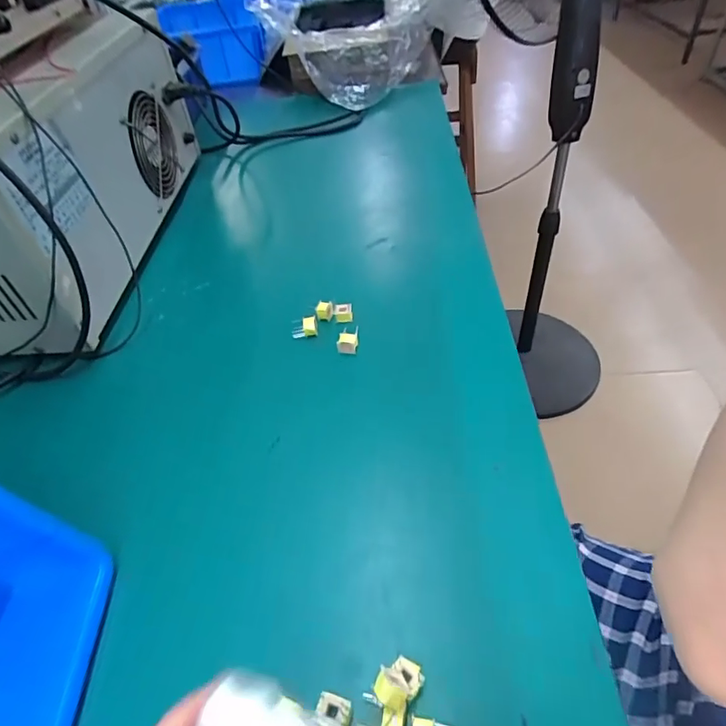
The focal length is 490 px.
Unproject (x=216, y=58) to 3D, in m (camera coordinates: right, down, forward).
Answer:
(-0.297, -0.616, 0.991)

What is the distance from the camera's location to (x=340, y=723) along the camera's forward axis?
0.240 meters

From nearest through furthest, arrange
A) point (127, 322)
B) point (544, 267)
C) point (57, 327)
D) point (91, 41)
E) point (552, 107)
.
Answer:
point (57, 327) < point (127, 322) < point (91, 41) < point (552, 107) < point (544, 267)

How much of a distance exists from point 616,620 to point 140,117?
0.707 m

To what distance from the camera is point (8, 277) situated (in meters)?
0.398

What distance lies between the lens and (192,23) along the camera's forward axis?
1269 millimetres

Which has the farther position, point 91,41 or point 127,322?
point 91,41

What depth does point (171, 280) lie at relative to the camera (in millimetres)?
547

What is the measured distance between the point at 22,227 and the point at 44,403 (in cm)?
14.9

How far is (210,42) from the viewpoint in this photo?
993 millimetres

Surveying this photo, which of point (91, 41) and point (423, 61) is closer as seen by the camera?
point (91, 41)

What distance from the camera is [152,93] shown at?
61.1 cm

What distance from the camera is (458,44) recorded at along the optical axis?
151.9 cm

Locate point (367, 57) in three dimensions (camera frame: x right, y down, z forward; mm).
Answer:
(9, -548, 880)

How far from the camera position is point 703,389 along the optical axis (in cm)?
125.5

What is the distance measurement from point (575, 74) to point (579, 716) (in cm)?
97.6

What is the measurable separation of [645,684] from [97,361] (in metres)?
0.534

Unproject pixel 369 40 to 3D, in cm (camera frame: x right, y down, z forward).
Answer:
(1.1, -57.7, 87.8)

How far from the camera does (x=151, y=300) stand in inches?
20.81

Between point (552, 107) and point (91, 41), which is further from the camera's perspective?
point (552, 107)

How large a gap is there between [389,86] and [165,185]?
43.9cm

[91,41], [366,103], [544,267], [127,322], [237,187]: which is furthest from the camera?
[544,267]

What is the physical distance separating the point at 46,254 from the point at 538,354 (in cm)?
118.5
